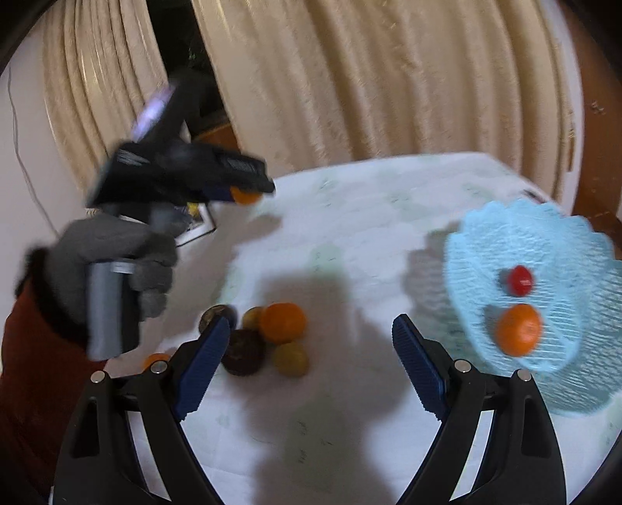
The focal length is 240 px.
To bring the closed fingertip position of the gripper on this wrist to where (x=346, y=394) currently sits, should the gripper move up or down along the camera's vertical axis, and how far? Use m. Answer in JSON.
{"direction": "down", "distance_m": 0.064}

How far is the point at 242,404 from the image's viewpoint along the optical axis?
0.159 meters

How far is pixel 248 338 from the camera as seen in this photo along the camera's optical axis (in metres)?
0.186

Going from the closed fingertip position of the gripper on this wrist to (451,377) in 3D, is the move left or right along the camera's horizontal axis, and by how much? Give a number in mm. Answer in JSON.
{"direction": "right", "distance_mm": 50}

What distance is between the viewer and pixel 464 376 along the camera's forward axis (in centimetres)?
6.2

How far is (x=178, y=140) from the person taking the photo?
5.02 inches

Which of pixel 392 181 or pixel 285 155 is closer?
pixel 392 181

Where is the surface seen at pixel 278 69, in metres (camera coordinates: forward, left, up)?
(0.472, 0.074, 0.470)

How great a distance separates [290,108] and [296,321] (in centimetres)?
56.9

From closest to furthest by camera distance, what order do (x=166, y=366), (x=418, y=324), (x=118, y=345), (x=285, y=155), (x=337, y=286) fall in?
(x=166, y=366) < (x=118, y=345) < (x=418, y=324) < (x=337, y=286) < (x=285, y=155)

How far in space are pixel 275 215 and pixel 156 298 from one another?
0.278 meters

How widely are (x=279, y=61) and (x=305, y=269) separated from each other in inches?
21.12

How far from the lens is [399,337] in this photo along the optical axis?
0.339 ft

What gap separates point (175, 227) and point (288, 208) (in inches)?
10.22

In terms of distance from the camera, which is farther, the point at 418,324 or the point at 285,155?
the point at 285,155

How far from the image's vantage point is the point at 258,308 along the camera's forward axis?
8.75 inches

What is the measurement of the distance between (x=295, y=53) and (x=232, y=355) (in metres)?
0.600

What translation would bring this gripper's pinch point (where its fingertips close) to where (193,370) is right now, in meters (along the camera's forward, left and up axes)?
(-0.055, 0.044, -0.007)

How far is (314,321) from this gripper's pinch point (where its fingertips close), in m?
0.084

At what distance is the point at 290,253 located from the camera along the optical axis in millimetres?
300

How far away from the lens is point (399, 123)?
57.9 centimetres

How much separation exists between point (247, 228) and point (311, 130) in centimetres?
32.9

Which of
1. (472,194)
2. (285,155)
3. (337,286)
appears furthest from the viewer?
(285,155)

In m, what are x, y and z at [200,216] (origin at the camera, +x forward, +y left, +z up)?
(0.410, 0.201, 0.070)

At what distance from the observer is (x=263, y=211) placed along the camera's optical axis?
41.7 cm

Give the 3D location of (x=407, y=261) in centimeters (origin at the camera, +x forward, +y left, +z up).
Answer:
(23.5, -10.4, -0.7)

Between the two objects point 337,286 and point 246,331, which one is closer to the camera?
point 246,331
